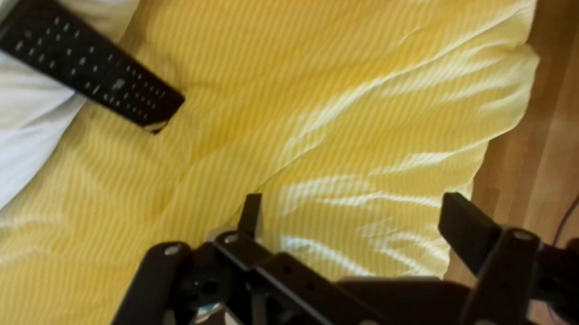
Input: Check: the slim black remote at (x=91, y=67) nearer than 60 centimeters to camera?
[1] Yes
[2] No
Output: [1] Yes
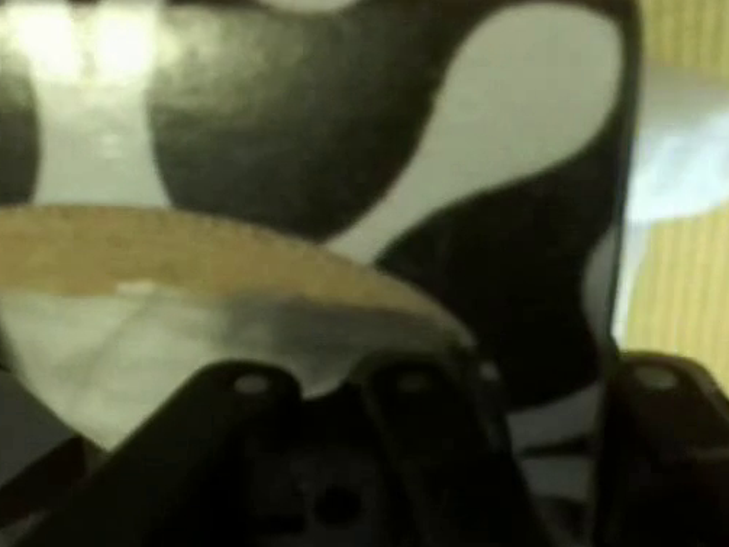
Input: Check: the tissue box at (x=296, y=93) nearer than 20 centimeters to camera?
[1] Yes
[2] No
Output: [1] Yes
